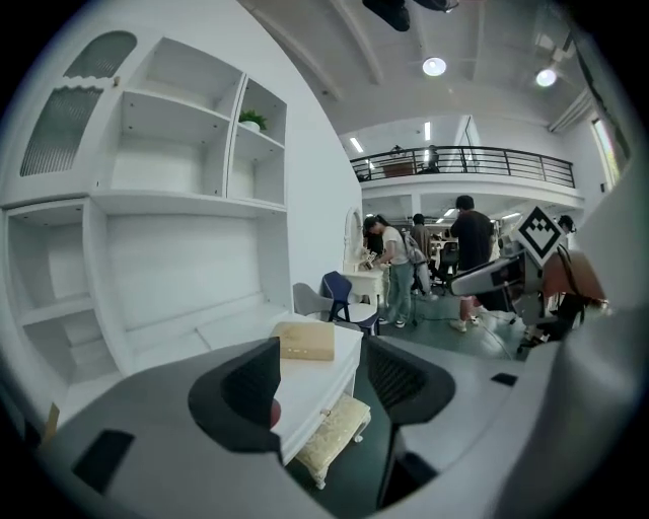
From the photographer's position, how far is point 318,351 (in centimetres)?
41.8

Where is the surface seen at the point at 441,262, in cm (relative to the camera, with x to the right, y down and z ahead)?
(254.9, -0.3, 281.6)

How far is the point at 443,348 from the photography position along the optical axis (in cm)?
131.0

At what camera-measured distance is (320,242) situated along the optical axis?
1425mm

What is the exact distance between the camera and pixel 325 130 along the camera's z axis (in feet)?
4.54

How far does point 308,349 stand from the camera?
0.42m

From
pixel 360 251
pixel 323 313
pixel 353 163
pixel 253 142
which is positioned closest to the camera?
pixel 253 142

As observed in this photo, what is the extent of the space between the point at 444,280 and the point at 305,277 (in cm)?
326.8

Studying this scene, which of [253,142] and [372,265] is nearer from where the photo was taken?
[253,142]

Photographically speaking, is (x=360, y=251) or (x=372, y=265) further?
(x=360, y=251)

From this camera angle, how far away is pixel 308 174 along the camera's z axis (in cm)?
119.9

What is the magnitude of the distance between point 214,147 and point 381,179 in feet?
14.46

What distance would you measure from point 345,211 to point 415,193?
9.569ft

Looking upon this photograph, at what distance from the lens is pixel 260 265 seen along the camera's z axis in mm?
840

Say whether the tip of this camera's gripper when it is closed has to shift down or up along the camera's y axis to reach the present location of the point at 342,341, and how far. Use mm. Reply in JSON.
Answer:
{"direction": "down", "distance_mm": 239}

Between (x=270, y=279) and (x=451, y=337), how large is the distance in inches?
85.73

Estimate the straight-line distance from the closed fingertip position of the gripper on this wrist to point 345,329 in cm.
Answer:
54.7

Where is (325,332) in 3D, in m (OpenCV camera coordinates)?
(0.007, 0.247, 0.505)

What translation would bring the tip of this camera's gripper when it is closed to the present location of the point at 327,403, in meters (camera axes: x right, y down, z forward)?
(0.004, 0.364, 0.244)

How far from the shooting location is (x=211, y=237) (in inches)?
24.38

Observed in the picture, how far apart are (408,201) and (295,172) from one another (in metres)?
4.55

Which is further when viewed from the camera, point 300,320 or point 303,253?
point 303,253

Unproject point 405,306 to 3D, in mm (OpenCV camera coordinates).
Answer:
(1103, 599, 1874)

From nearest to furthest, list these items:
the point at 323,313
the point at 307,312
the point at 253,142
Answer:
1. the point at 253,142
2. the point at 307,312
3. the point at 323,313

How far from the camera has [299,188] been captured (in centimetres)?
111.2

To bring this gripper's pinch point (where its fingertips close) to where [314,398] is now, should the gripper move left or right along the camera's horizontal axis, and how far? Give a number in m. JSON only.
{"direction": "left", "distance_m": 0.028}

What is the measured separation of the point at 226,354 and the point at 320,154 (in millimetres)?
1697
